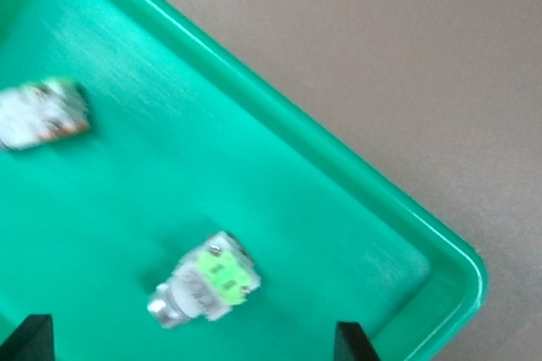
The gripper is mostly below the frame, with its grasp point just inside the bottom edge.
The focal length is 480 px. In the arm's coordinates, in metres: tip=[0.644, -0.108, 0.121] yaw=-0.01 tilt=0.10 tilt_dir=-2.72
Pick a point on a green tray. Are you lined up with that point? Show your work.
Green tray: at (68, 229)
Where the gripper would land: (222, 252)
Error right in the picture ≈ -0.103 m
Error up in the picture ≈ 0.006 m
Picture right, in the arm's axes = (cos(yaw), sin(yaw)) = (cos(-0.01), sin(-0.01)) = (1.000, -0.010)
Picture up, in the arm's axes = (-sin(yaw), cos(yaw)) = (0.010, 1.000)
Move = error right × picture right + error up × picture up = -0.103 × (1.000, -0.010) + 0.006 × (0.010, 1.000) = (-0.103, 0.007) m
Goal = tip + move = (0.644, -0.108) + (-0.103, 0.007) = (0.541, -0.101) m
Distance to move = √((-0.103)² + 0.007²) = 0.103 m
Lined up (within 0.02 m)? 0.103 ≥ 0.02, so no
